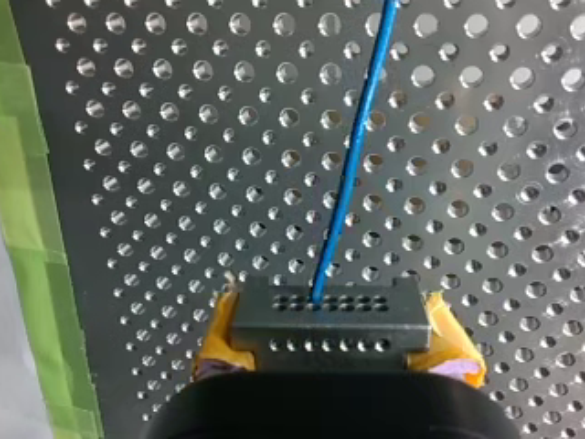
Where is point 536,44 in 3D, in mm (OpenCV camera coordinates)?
(97, -69, 217)

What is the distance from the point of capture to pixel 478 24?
8.66 inches

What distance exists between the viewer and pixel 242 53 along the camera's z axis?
251 mm

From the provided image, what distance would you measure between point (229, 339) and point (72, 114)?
8.39 inches

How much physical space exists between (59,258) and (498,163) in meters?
0.252

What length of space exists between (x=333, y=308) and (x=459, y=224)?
15.9 cm

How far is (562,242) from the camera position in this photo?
24.9 cm

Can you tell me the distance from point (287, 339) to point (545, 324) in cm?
20.5

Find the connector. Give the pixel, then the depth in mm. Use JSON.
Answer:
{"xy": [335, 317], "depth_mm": 112}

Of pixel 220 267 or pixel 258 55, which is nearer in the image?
pixel 258 55

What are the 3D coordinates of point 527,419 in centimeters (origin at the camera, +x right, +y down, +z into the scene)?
(13.0, 11.1, 29.7)

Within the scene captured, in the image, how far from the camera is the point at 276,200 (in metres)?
0.278

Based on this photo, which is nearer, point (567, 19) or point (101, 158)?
point (567, 19)

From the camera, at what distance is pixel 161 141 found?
281 mm

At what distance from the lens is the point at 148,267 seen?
1.061 ft

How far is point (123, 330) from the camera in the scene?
1.139ft

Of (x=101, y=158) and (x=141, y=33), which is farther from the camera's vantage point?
(x=101, y=158)

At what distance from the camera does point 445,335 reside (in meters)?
0.115
